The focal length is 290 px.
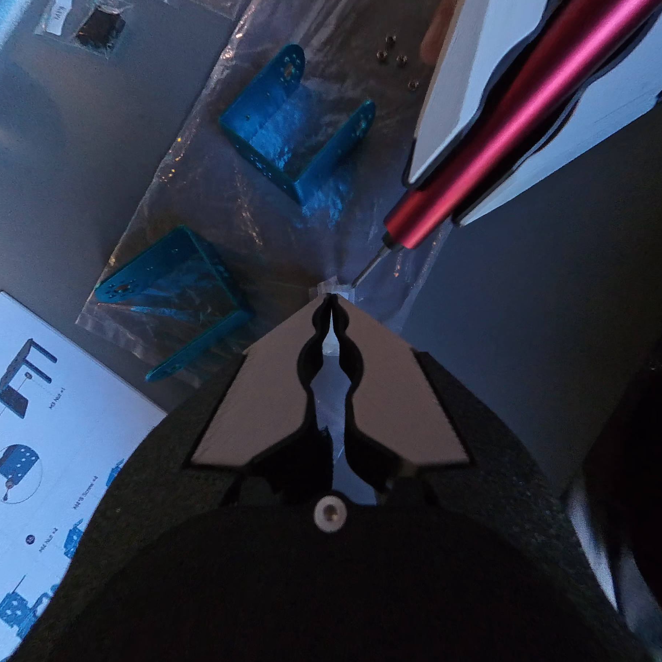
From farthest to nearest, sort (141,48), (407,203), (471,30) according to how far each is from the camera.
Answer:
(141,48) → (407,203) → (471,30)

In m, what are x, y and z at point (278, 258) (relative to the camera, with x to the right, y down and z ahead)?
(-0.031, -0.043, 0.171)

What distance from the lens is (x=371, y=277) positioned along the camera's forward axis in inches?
6.55

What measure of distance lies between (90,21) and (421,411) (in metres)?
0.302

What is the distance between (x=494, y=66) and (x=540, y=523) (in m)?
0.116

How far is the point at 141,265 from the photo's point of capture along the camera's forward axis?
158mm

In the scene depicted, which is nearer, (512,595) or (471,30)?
(512,595)

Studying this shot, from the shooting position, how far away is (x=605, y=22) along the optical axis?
2.91 inches

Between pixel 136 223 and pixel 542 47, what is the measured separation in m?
0.205

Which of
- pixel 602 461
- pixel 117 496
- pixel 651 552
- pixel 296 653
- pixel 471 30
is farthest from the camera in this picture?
pixel 602 461

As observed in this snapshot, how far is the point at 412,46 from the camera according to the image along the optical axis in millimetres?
170

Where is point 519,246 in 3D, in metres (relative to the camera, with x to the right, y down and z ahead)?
(0.105, -0.048, 0.160)

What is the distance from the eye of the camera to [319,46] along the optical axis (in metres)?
0.175

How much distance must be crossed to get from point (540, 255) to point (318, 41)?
185 millimetres

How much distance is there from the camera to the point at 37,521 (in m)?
0.172

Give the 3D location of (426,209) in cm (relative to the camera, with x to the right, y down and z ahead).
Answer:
(3.7, -4.8, 11.2)

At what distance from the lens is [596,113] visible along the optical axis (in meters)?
0.089

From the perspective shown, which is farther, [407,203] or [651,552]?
[651,552]

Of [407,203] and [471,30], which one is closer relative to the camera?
[471,30]

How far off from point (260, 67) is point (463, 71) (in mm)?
151

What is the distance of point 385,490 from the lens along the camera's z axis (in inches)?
3.01

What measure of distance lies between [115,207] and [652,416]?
0.451 metres

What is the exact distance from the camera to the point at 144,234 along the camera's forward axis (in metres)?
0.179
